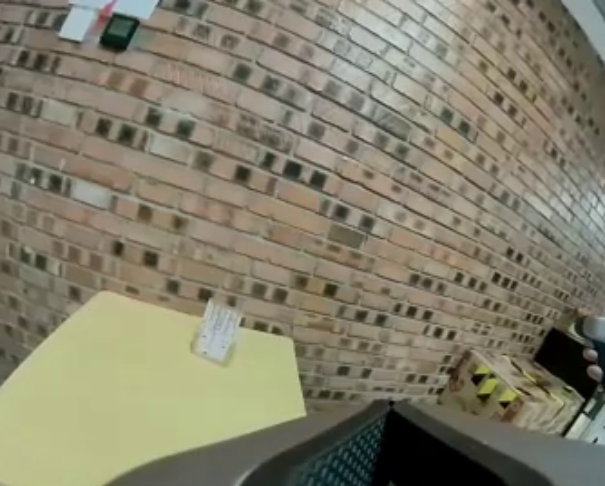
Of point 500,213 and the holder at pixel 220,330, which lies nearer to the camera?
The holder at pixel 220,330.
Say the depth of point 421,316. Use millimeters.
Roughly 931 millimeters.
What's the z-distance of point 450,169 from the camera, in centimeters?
Roughly 80.2 centimeters.
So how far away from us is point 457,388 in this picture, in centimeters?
Roughly 96.7 centimeters.
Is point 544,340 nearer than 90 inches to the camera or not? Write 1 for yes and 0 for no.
1
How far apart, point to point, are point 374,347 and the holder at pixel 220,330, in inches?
Roughly 22.3 inches.
